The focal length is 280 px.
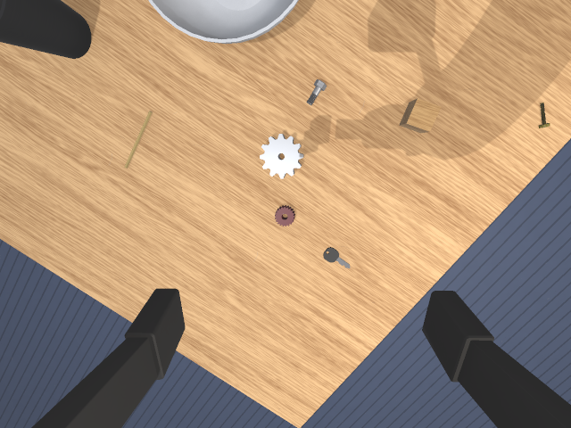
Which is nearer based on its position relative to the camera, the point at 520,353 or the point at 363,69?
the point at 363,69

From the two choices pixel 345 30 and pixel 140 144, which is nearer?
pixel 345 30

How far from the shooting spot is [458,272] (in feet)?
3.666

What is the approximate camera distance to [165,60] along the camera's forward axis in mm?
347

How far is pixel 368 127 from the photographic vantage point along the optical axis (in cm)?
34.4

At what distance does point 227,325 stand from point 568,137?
0.497m

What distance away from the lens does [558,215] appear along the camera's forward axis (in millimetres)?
1036

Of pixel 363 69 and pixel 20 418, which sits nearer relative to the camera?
pixel 363 69

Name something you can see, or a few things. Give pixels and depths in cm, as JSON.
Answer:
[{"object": "bolt", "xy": [316, 91], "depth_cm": 33.0}, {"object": "cup", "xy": [45, 27], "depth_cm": 28.5}, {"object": "gear", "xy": [274, 156], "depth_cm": 34.2}, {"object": "key", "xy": [334, 257], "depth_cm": 38.2}, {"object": "cube", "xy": [419, 116], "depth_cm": 31.1}]

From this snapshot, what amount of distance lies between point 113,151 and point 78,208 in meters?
0.102

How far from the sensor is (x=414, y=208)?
0.361 meters

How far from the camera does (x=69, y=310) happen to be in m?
1.323

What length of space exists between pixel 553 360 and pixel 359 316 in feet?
4.389

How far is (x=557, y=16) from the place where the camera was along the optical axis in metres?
0.302

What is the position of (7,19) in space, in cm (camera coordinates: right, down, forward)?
(-24.6, -17.2, 25.1)

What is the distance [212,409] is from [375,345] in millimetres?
1326

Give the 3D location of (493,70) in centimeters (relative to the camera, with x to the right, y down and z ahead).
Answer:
(23.4, -16.1, 31.9)

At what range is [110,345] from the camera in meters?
1.348
